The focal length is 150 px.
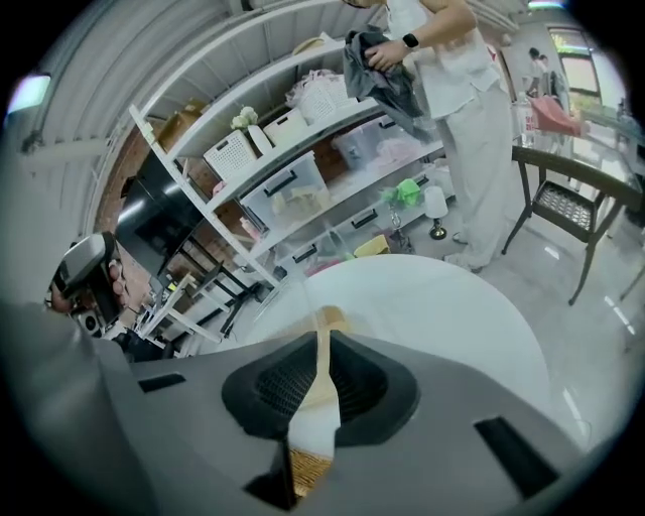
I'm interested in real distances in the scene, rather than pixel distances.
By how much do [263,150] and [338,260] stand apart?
0.855 meters

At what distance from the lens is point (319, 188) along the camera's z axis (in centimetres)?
74.5

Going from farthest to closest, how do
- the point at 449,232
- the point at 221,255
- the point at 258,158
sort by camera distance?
the point at 221,255
the point at 449,232
the point at 258,158

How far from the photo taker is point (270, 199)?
705mm

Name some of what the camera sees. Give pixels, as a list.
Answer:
- metal chair (569, 207)

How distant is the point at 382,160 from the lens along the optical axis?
82.0 centimetres

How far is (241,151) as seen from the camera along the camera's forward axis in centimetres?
69.6

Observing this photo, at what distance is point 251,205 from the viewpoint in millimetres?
690

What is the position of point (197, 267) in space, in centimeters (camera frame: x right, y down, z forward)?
(-137.6, 9.2, 138.1)

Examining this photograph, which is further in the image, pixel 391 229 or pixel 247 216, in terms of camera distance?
pixel 247 216

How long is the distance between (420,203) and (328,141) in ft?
3.168

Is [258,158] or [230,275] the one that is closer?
[258,158]

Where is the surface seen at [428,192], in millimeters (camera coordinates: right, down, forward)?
(697, -439, 850)

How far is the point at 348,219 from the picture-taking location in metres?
0.918

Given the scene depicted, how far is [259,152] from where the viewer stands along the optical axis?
0.781m

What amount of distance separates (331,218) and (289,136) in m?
0.579

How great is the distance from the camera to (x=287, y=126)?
0.711 m

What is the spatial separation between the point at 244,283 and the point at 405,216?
1.948 metres
